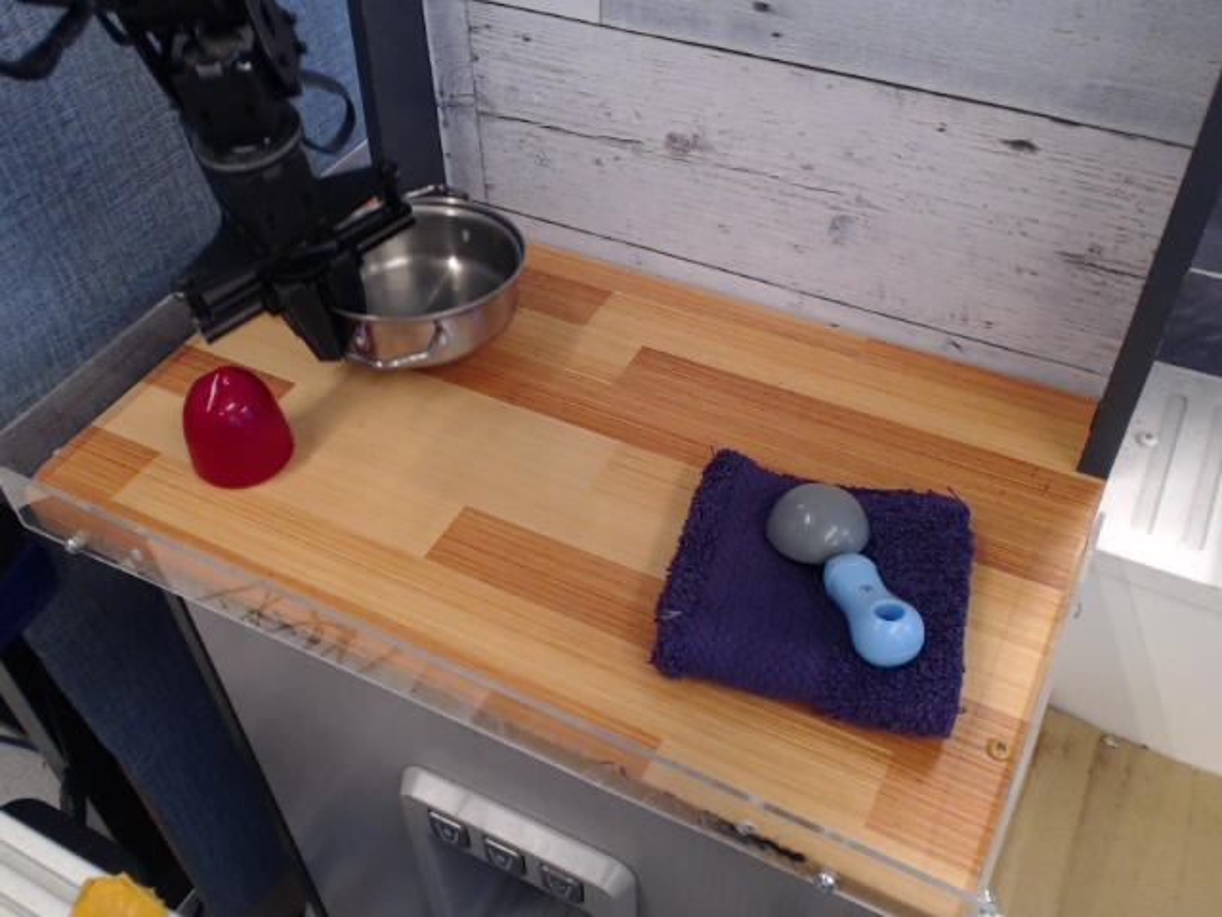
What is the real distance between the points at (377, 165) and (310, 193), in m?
0.04
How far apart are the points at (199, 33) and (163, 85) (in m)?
0.02
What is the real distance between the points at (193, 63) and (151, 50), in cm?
1.4
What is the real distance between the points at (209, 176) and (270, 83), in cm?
6.3
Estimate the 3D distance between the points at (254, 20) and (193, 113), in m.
0.04
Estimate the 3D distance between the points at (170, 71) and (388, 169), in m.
0.10
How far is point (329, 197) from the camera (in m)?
0.47
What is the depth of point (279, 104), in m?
0.42
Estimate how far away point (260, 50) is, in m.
0.41
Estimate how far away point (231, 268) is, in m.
0.45
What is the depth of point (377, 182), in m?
0.47
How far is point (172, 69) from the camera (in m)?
0.39
